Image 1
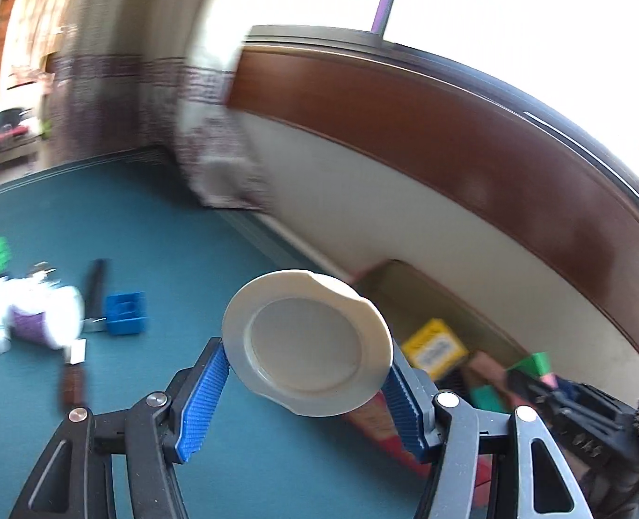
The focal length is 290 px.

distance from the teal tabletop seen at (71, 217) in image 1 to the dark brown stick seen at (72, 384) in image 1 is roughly 25.5 cm
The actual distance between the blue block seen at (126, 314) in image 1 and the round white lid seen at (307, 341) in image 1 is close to 19.0 cm.
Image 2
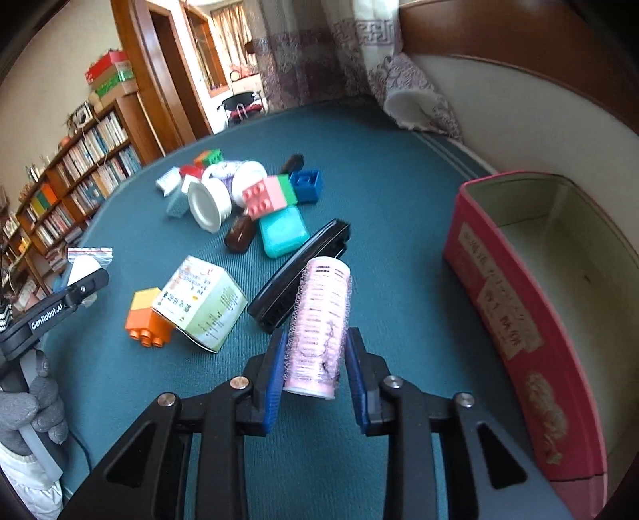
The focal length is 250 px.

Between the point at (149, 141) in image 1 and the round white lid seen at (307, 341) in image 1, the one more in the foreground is the round white lid seen at (307, 341) in image 1.
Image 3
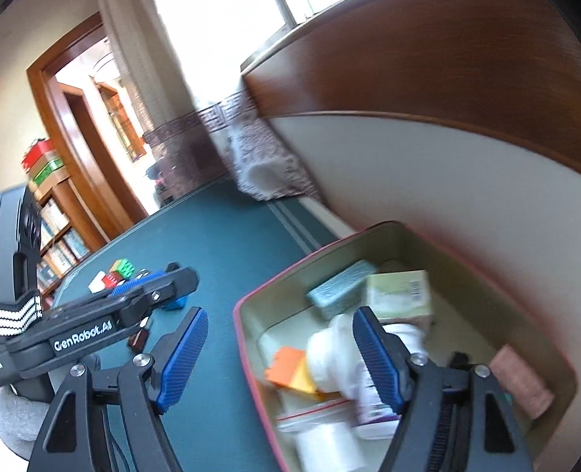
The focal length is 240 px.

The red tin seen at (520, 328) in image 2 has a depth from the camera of 10.1 cm.
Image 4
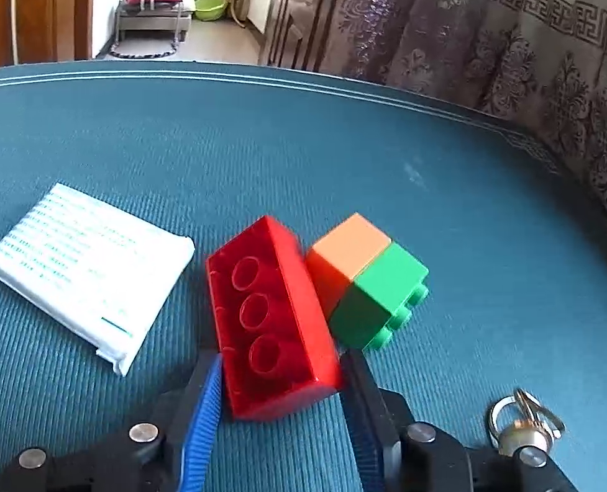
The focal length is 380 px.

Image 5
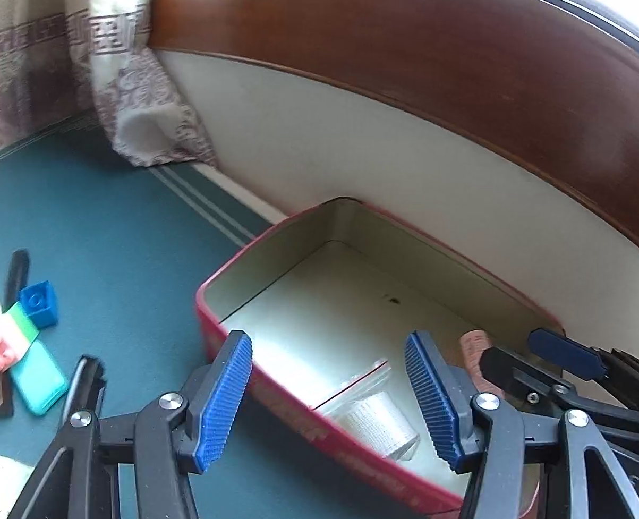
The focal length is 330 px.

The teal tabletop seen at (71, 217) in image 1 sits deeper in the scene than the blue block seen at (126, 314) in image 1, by 7.2 cm.
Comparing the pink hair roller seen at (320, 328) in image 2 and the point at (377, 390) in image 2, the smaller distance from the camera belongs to the point at (377, 390) in image 2.
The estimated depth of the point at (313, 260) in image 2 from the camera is 13.4 cm.
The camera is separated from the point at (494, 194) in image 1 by 24.0 cm.
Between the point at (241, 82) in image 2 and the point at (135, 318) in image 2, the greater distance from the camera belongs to the point at (241, 82) in image 2.
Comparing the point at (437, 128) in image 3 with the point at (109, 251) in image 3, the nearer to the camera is the point at (437, 128) in image 3.
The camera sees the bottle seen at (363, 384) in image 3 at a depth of 12.8 cm.
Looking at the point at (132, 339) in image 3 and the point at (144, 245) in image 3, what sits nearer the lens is the point at (132, 339) in image 3.
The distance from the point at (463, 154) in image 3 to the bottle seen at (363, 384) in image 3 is 17.0 cm.
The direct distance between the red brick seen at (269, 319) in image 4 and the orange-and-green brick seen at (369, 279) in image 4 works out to 3.9 cm.
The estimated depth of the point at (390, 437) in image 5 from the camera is 15.5 cm.
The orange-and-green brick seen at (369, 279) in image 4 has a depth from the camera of 13.1 cm.
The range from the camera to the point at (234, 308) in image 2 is 17.7 cm.
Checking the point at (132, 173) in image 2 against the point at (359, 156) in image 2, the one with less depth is the point at (359, 156) in image 2.
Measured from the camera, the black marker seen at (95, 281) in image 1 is 21.8 cm away.
